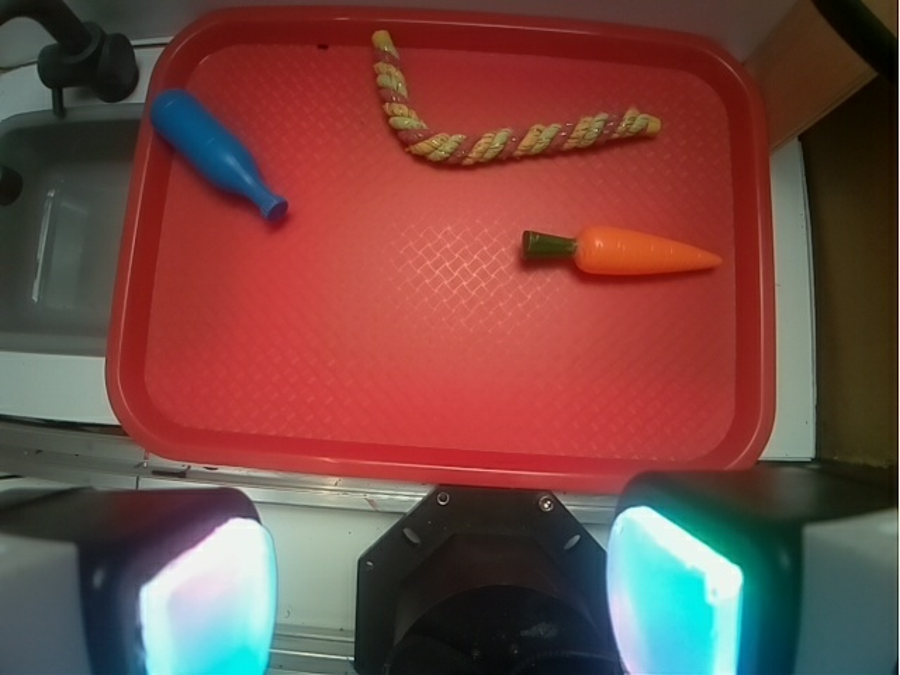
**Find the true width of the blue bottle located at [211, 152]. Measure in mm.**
33 mm

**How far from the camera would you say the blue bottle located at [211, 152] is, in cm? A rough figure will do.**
28 cm

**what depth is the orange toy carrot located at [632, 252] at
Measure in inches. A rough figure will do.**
11 in

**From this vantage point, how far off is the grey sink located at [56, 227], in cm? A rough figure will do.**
32 cm

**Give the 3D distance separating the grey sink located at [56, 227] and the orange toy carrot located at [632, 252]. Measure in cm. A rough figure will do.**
41 cm

